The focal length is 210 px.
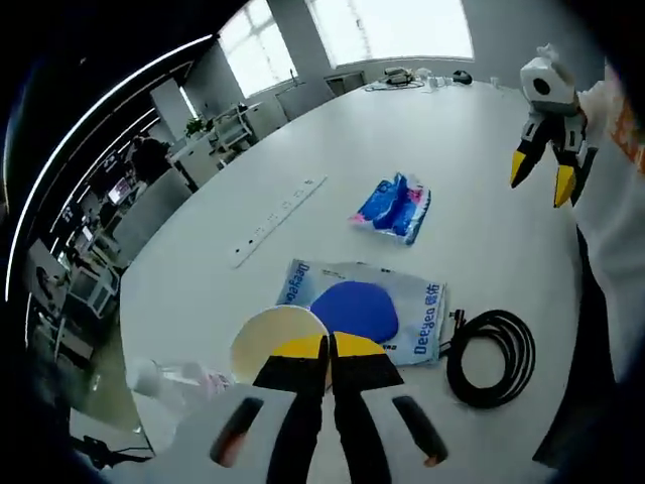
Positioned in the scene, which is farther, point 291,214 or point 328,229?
point 291,214

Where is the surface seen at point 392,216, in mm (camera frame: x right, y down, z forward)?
(99, -37, 320)

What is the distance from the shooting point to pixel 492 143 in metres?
0.405

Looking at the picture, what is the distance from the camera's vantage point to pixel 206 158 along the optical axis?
2507 mm

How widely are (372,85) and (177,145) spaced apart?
4.575 meters

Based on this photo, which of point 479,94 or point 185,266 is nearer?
point 185,266

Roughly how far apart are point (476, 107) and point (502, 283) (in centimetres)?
82.8

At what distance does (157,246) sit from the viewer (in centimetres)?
58.7

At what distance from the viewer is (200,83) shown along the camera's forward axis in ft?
11.614

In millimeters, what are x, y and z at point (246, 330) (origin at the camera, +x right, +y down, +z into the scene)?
(-57, 63, 132)

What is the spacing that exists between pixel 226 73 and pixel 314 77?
2374 mm

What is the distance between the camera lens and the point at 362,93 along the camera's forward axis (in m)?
1.080

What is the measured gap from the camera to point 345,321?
9.48 inches

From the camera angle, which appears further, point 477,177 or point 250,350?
point 477,177

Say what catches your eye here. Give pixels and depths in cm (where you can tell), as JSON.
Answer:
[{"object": "plastic bottle", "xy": [179, 381], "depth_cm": 11.0}, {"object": "white power strip", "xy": [278, 219], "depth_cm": 43.5}, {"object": "blue disc", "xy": [366, 309], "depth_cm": 24.4}, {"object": "long white desk", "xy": [473, 183], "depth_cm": 33.7}, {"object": "coiled black cable", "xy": [491, 356]}, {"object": "blue tissue pack", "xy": [392, 208], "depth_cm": 32.0}]

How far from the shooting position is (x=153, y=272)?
19.13 inches

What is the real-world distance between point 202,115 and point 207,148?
344.3cm

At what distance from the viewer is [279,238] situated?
39.4 cm
